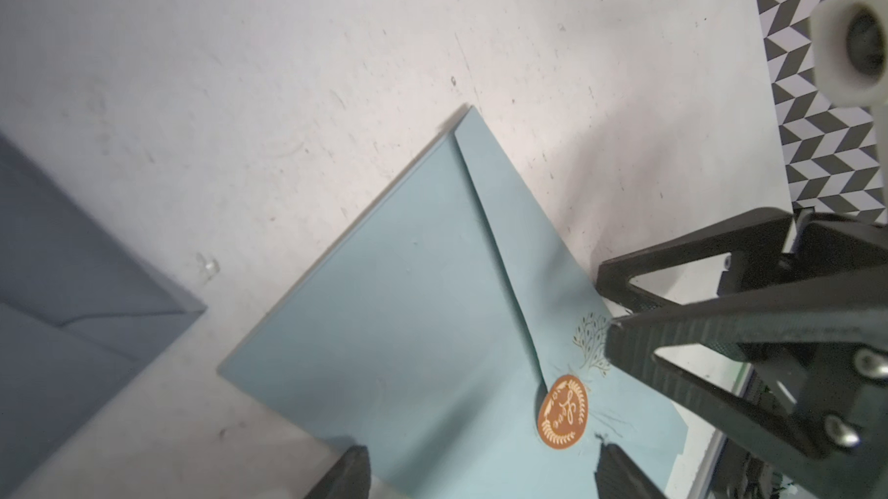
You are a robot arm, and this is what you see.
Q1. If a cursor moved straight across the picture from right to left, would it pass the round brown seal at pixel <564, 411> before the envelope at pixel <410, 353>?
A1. yes

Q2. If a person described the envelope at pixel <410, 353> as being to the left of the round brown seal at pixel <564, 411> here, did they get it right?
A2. yes

